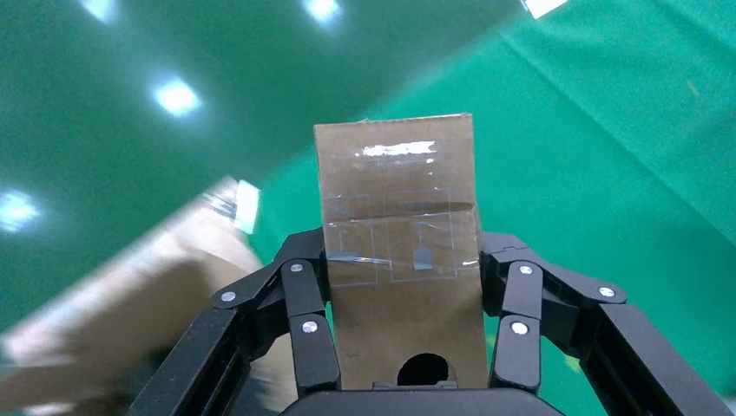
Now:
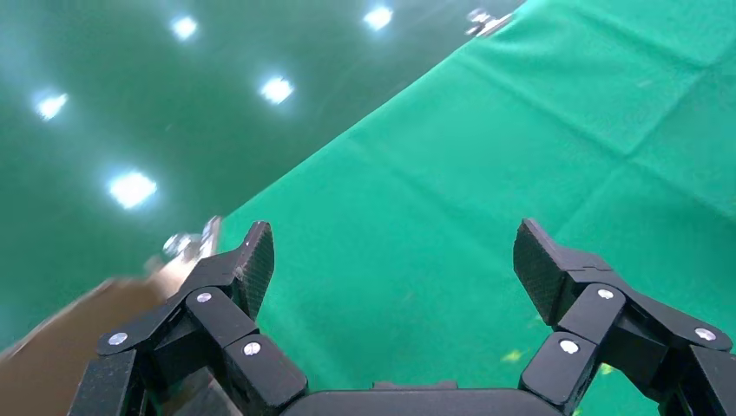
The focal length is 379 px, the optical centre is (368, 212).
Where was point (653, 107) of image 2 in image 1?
[697, 120]
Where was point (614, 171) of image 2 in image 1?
[634, 184]
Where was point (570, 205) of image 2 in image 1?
[580, 214]
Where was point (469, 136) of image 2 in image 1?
[499, 133]
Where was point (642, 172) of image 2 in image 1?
[662, 189]
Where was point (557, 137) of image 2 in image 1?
[585, 143]
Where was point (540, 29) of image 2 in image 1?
[599, 16]
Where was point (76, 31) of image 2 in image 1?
out of view
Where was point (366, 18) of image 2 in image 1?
out of view
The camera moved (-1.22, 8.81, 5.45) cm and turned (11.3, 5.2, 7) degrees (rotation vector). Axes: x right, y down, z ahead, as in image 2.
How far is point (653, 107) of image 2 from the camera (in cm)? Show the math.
In image 1: (697, 120)
Lens distortion: small
Corrected for the turn = (697, 120) rotated by (-11.3, -5.2, -7) degrees = (623, 167)
Parallax in y = 167 − 107 = 60 px
Pixels from centre = 167 − 212 = -45 px
Depth = (focal length × move down − pixels from centre × move ahead) ÷ parallax = (379 × 8.81 − (-45) × 5.45) ÷ 60 = (3338.99 − (-245.25)) ÷ 60 = 3584.24 ÷ 60 = 59.7 cm
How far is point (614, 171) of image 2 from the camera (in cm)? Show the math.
In image 1: (634, 184)
Lens distortion: small
Corrected for the turn = (634, 184) rotated by (-11.3, -5.2, -7) degrees = (584, 230)
Parallax in y = 230 − 171 = 59 px
Pixels from centre = 230 − 212 = 18 px
Depth = (focal length × move down − pixels from centre × move ahead) ÷ parallax = (379 × 8.81 − 18 × 5.45) ÷ 59 = (3338.99 − 98.1) ÷ 59 = 3240.89 ÷ 59 = 54.9 cm
